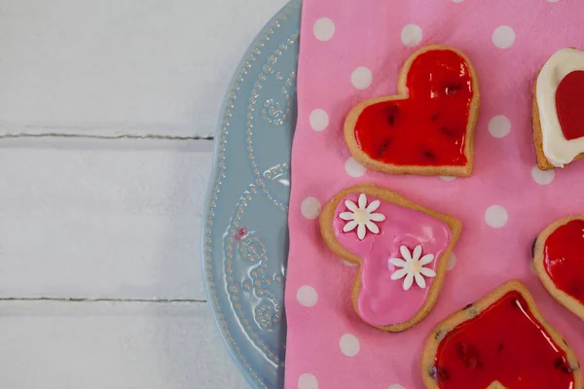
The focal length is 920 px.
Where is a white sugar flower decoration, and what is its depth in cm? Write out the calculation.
Location: (362, 216)
Endpoints: (343, 228), (381, 203)
Apparent span = sqrt((381 - 343)**2 + (228 - 203)**2) = 45 px
True span ~ 2.1 cm
Distance from the camera = focal length * true span / apparent span = 920 * 2.1 / 45 = 42.9 cm
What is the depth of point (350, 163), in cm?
44.3
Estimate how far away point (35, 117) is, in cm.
49.5
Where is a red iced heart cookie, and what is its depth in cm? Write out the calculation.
Location: (420, 118)
Endpoints: (367, 166), (473, 70)
Apparent span = sqrt((473 - 367)**2 + (166 - 70)**2) = 143 px
True span ~ 6.8 cm
Distance from the camera = focal length * true span / apparent span = 920 * 6.8 / 143 = 43.7 cm
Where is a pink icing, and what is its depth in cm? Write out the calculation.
Location: (384, 247)
Endpoints: (385, 325), (396, 205)
Apparent span = sqrt((396 - 385)**2 + (325 - 205)**2) = 121 px
True span ~ 5.6 cm
Distance from the camera = focal length * true span / apparent span = 920 * 5.6 / 121 = 42.6 cm
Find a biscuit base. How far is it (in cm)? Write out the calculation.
Location: (358, 260)
Endpoints: (335, 195), (438, 293)
Apparent span = sqrt((438 - 335)**2 + (293 - 195)**2) = 142 px
True span ~ 6.6 cm
Distance from the camera = focal length * true span / apparent span = 920 * 6.6 / 142 = 42.8 cm
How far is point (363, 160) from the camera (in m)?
0.436
